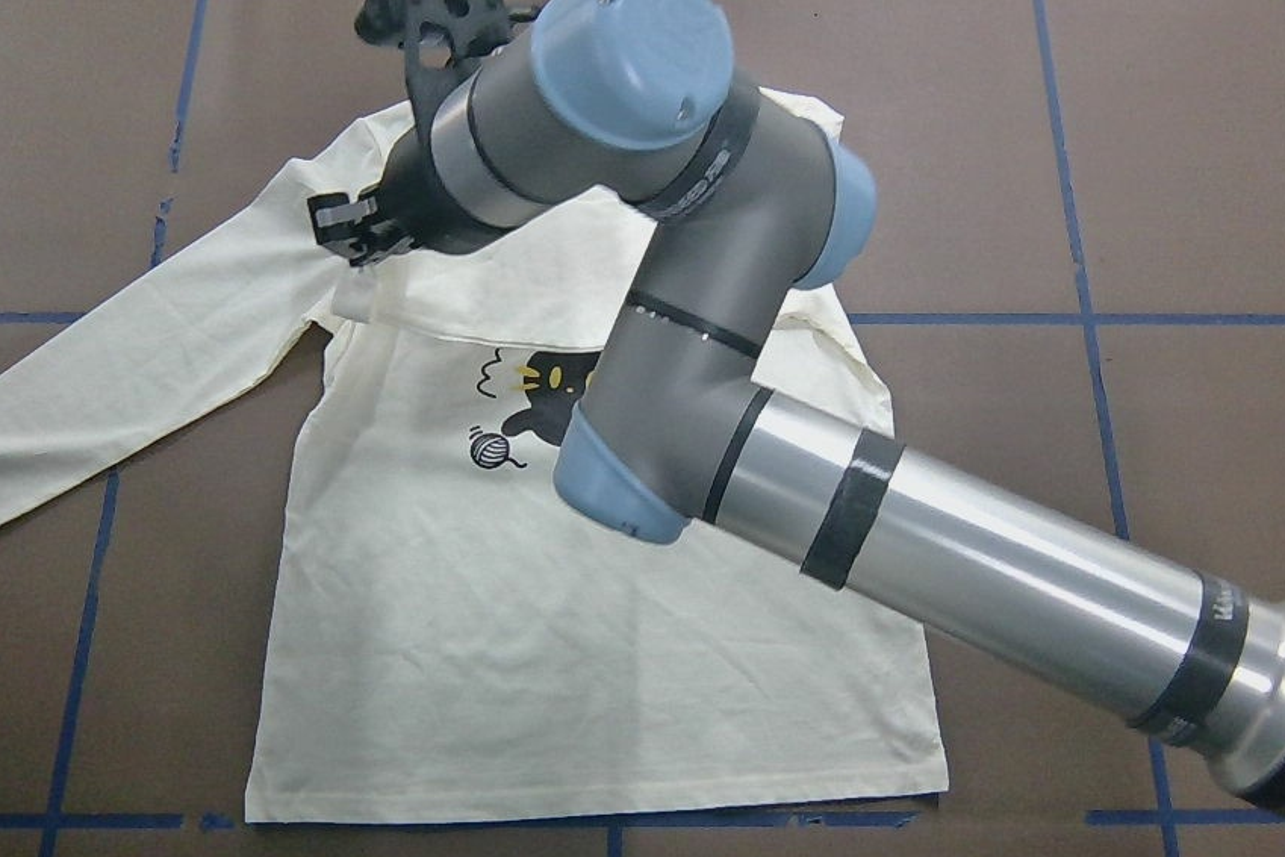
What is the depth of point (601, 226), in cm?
91.3
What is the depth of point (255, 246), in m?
0.912
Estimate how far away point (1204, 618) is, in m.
0.461
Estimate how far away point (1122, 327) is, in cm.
89.7
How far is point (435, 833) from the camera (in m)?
0.753
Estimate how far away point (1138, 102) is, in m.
0.982
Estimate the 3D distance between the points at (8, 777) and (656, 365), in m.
0.596
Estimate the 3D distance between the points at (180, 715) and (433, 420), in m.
0.289
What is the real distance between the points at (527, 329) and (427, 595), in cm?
22.1
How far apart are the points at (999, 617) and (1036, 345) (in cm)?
47.6
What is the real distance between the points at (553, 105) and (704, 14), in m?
0.075
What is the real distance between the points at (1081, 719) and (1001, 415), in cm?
24.5
